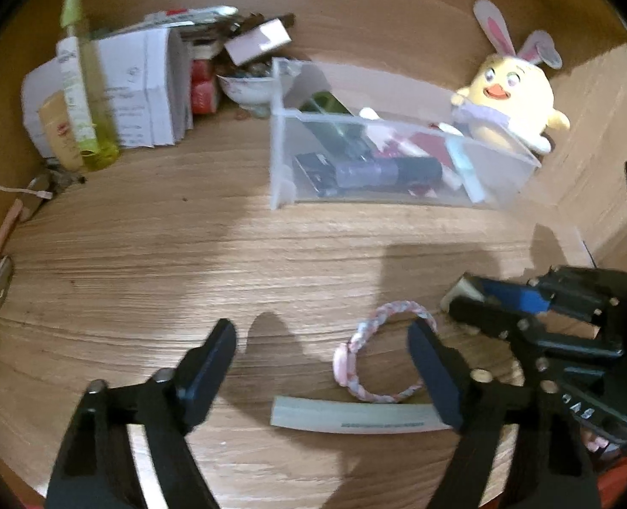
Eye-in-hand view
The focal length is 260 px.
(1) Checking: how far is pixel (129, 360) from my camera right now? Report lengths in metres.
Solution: 0.112 metres
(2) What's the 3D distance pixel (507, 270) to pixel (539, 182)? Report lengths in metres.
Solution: 0.295 metres
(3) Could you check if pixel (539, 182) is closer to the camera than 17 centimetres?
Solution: Nope
